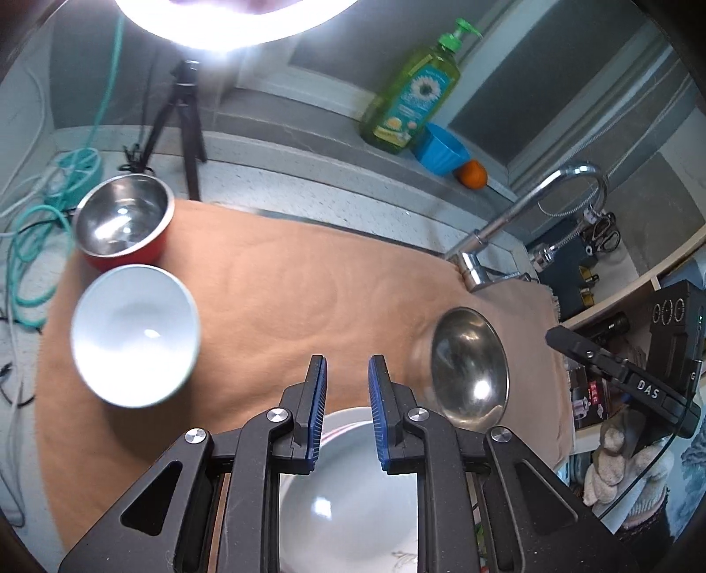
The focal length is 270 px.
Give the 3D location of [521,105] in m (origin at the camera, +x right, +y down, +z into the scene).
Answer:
(0.410, -0.437, 0.424)

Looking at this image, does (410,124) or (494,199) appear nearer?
(410,124)

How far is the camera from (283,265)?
0.293 meters

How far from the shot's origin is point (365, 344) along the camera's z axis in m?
0.291

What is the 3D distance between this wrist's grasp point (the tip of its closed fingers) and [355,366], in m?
0.150

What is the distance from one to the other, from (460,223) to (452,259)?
0.177m

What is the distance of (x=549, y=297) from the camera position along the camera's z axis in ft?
1.746

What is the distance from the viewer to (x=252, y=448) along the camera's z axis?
6.1 cm

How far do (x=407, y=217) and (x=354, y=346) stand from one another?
32.0cm

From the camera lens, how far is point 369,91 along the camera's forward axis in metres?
0.407

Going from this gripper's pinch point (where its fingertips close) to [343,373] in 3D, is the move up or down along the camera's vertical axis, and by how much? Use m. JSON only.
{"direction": "down", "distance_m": 0.049}

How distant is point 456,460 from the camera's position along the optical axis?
0.181 ft

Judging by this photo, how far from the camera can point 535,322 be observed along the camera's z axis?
19.45 inches

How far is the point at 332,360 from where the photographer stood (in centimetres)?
26.6

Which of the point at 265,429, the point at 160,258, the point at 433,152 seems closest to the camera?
the point at 265,429

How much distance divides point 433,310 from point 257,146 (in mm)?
361

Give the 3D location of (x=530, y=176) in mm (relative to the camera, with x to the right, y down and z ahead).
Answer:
(528, -329, 597)

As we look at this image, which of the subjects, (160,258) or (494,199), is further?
(494,199)

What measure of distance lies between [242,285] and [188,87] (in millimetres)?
224

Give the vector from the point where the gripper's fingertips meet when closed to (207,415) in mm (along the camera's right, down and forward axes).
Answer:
(-119, 72, 58)

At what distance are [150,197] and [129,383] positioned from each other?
18.0 centimetres

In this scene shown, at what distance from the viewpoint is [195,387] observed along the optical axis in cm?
19.5

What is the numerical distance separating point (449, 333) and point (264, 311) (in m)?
0.200

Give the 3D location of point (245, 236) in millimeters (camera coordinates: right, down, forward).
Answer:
(-117, -61, 288)

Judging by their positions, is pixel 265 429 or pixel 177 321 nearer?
pixel 265 429

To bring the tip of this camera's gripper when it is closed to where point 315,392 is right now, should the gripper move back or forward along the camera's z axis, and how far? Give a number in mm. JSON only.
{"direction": "back", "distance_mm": 39}

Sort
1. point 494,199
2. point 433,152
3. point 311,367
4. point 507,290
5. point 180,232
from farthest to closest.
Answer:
point 494,199 > point 507,290 > point 433,152 > point 180,232 > point 311,367
